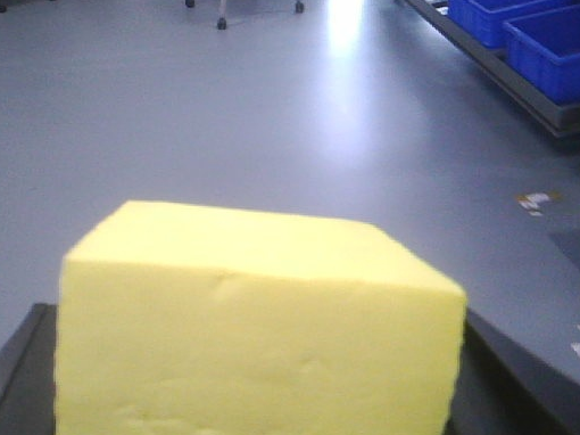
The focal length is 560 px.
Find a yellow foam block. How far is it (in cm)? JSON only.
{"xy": [256, 320], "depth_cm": 8.0}
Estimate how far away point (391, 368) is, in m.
0.08
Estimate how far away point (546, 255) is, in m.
1.55
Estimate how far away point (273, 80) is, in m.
2.54
